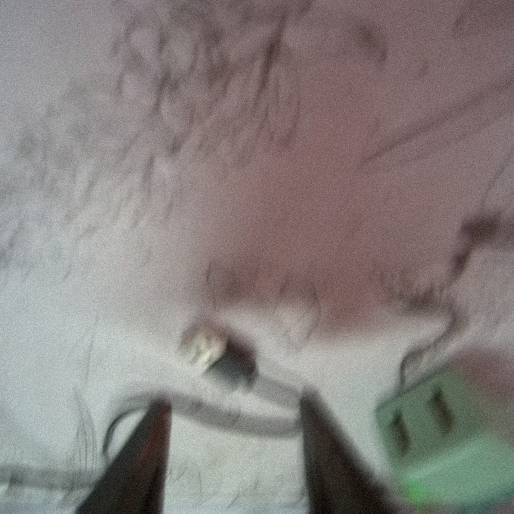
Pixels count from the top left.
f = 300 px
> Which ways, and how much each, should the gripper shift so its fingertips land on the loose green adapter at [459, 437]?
7.5 centimetres to the right, 1.1 centimetres down, 0.0 centimetres forward
